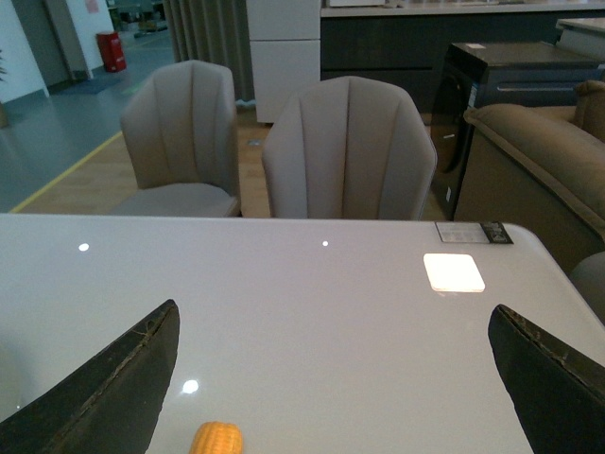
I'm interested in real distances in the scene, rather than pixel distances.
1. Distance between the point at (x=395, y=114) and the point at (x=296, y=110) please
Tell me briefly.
About 26.2 cm, straight-line.
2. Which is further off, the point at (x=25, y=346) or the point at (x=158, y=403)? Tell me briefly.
the point at (x=25, y=346)
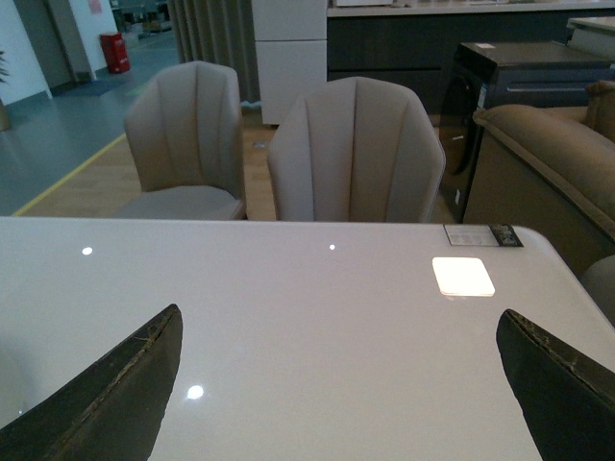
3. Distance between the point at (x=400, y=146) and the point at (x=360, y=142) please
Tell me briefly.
About 10.4 cm, straight-line.
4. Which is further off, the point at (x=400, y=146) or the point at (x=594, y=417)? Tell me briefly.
the point at (x=400, y=146)
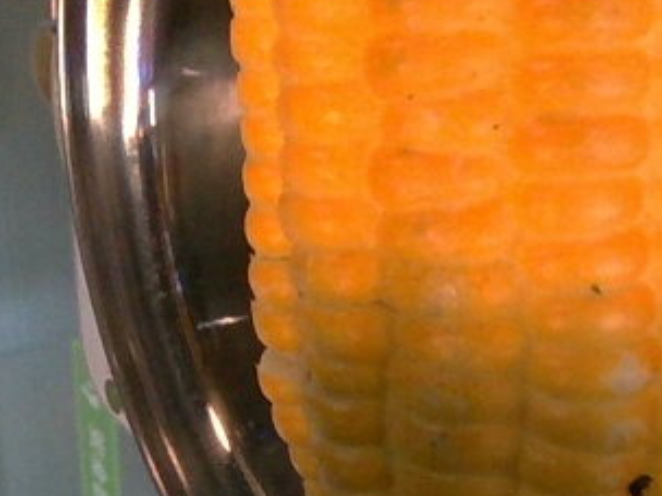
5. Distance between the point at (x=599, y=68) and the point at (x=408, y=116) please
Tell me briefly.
About 1.3 cm, straight-line.
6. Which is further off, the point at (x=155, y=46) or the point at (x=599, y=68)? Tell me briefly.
the point at (x=155, y=46)
